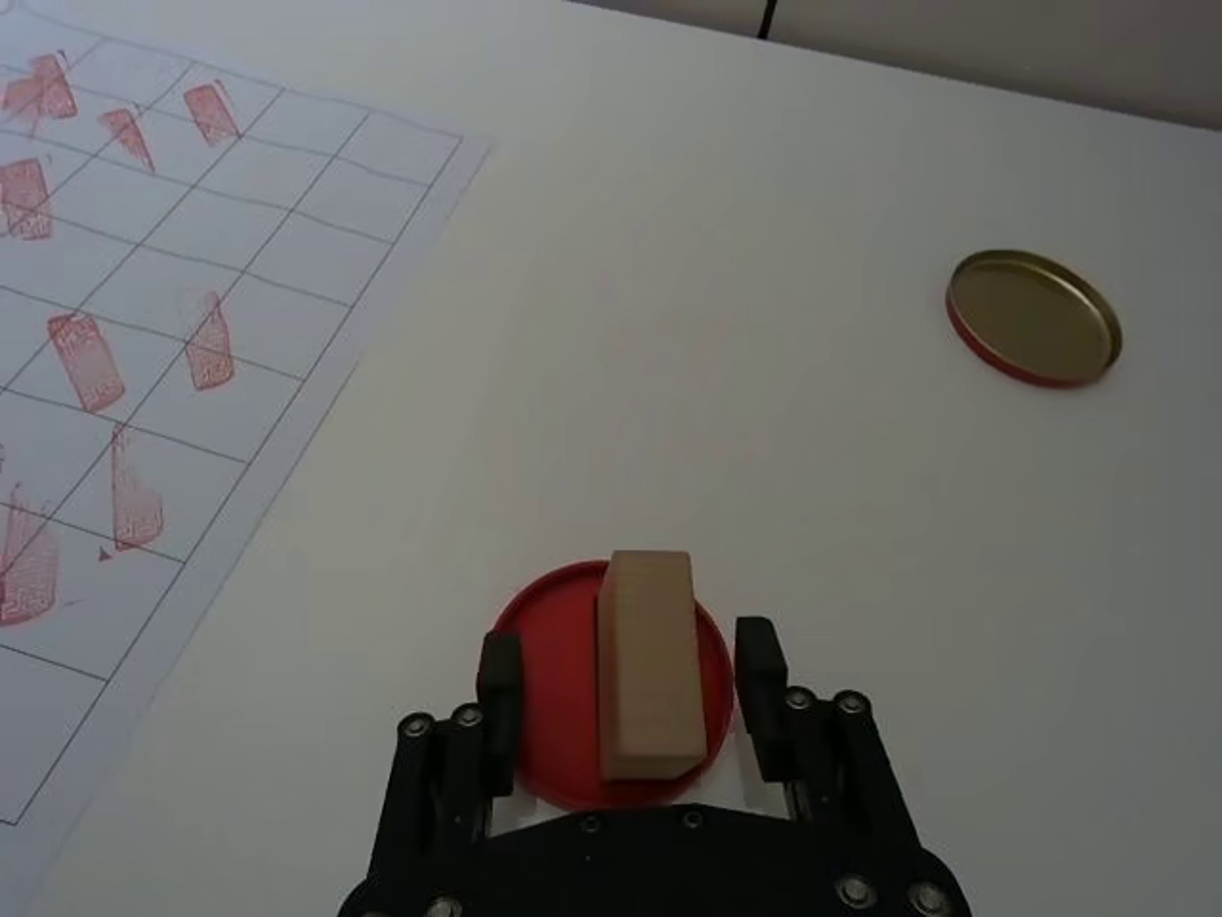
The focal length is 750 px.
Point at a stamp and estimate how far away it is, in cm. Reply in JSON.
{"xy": [86, 358], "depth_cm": 22.8}
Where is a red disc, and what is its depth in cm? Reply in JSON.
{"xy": [548, 612], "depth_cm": 20.0}
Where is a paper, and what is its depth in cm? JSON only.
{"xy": [214, 230], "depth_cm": 25.7}
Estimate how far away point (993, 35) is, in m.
0.35
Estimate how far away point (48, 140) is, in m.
0.27
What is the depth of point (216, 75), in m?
0.29
